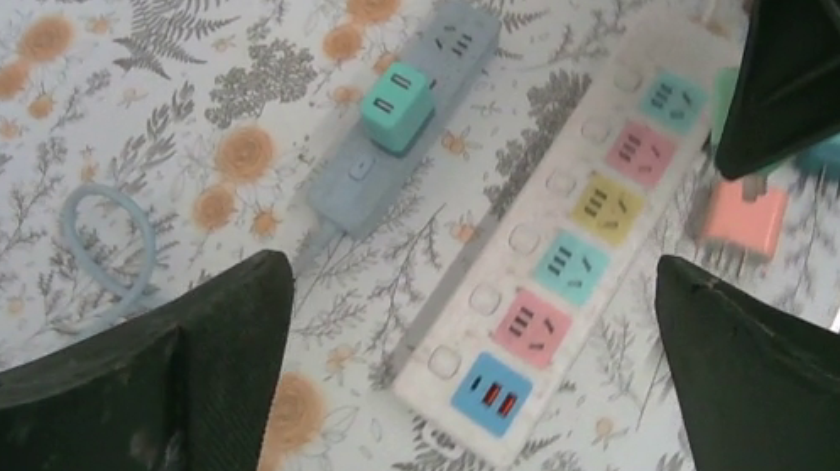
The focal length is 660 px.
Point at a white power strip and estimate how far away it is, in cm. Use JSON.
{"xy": [489, 367], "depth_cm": 36.6}
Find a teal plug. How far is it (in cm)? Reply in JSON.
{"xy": [398, 105], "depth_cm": 37.9}
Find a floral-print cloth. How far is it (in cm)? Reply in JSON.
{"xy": [164, 29], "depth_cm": 49.6}
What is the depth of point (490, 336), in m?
0.372
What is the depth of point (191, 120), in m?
0.468
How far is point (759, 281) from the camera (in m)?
0.403
